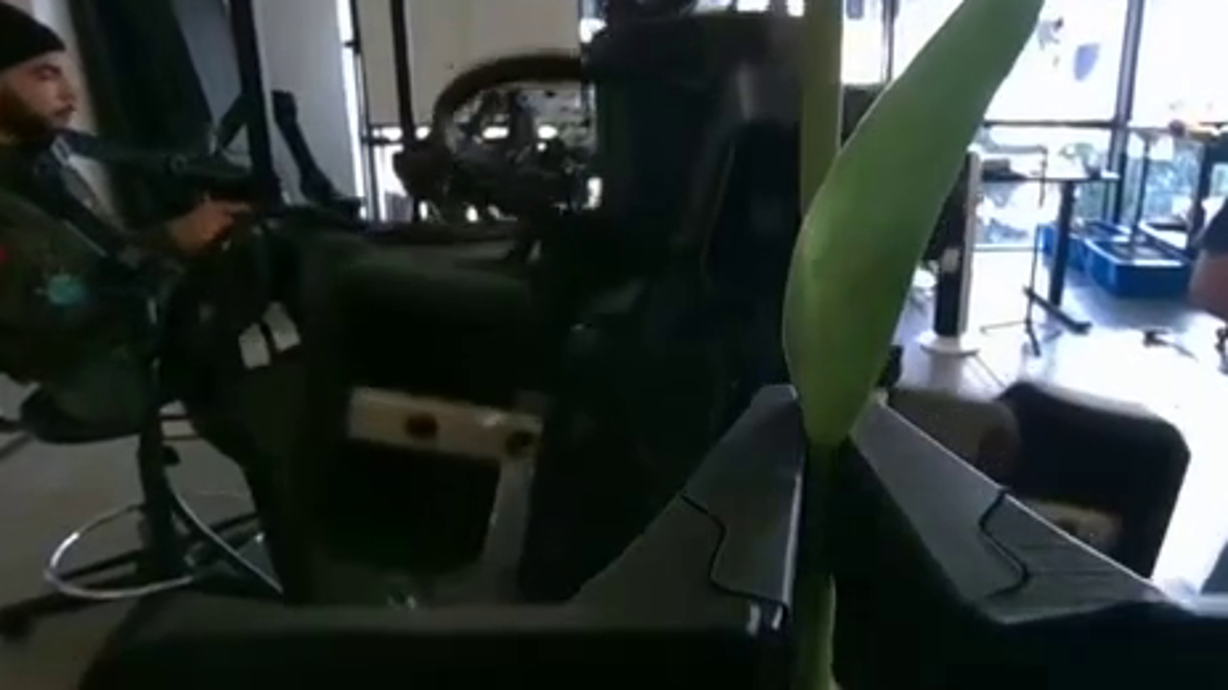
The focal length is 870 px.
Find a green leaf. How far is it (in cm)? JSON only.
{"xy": [889, 184], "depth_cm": 9.0}
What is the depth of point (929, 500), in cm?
7.4
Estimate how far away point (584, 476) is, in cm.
17.1
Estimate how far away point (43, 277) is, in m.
1.483
